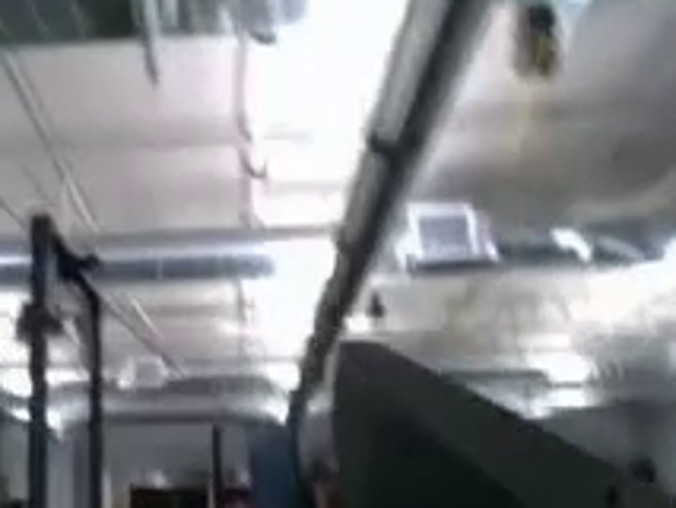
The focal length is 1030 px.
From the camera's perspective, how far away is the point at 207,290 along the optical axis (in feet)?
13.698

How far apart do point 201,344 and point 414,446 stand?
428.9cm

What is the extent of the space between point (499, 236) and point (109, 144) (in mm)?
1643

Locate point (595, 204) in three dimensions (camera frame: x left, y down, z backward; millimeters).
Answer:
(-897, -185, -4085)

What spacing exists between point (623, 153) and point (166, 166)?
4.972ft

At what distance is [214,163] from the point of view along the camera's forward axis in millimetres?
3482

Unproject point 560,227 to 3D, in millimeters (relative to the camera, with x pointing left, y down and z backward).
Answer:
(-807, -108, -4242)

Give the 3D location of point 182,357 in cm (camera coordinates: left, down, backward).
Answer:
(65.7, 43.5, -434.1)

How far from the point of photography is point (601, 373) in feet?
15.096

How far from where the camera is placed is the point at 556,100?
337.4 cm

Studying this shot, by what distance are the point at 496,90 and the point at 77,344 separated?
1.870 metres

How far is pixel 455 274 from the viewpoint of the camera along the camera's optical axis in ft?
13.906

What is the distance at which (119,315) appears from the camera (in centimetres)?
414.7

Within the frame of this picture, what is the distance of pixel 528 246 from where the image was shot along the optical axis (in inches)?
167.75

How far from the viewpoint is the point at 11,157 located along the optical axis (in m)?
3.305

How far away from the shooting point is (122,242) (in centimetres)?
395.6

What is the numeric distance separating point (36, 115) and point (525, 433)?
10.456 ft
